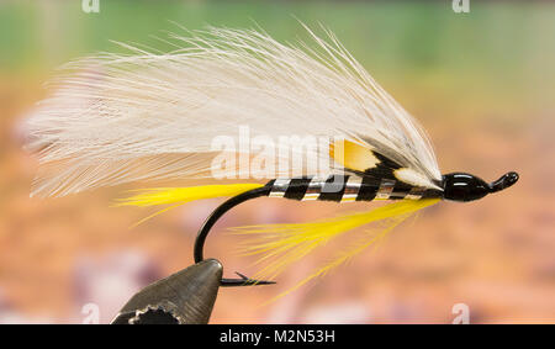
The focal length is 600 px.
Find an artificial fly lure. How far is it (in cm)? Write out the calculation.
Location: (258, 98)
Edges: (40, 109), (517, 175)
Apparent size = √((517 - 40)² + (175 - 109)²) = 482 px
Real size ≈ 5.8 cm
Depth = focal length × real size / apparent size = 600 × 5.8 / 482 = 7.2 cm
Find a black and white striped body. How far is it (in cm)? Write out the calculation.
Location: (348, 189)
Edges: (269, 184), (440, 191)
Apparent size = √((440 - 269)² + (191 - 184)²) = 171 px
Real size ≈ 2.0 cm
Depth = focal length × real size / apparent size = 600 × 2.0 / 171 = 7.0 cm
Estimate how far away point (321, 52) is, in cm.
7.6
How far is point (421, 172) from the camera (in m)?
0.074
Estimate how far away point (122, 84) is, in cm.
7.2
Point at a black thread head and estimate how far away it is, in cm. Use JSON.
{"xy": [474, 185], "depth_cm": 7.4}
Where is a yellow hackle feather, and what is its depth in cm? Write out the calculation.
Location: (317, 236)
Edges: (243, 253), (438, 201)
Apparent size = √((438 - 243)² + (253 - 201)²) = 202 px
Real size ≈ 2.5 cm
Depth = focal length × real size / apparent size = 600 × 2.5 / 202 = 7.4 cm
